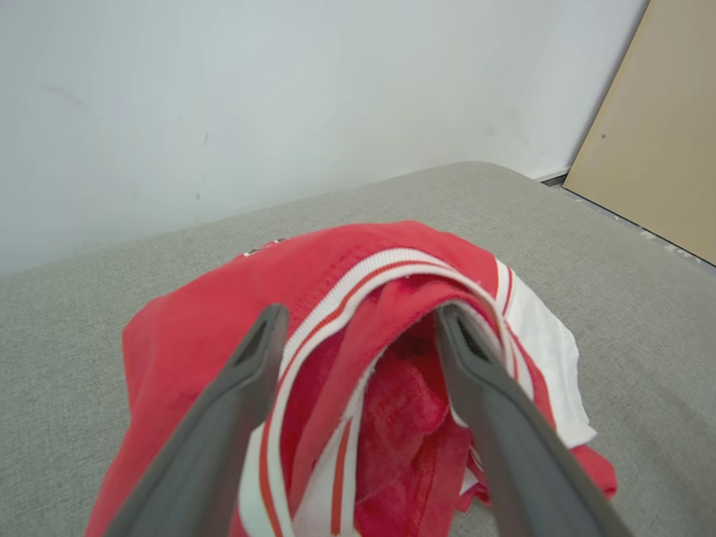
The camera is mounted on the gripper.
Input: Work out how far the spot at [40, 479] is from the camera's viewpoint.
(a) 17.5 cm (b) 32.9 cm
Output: (a)
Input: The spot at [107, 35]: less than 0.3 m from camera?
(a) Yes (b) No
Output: (b)
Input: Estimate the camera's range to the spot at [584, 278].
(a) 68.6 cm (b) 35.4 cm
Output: (b)
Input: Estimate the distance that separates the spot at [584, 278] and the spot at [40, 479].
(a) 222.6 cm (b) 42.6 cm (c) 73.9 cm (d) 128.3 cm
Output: (b)
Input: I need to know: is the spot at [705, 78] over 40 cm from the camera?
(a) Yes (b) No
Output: (a)
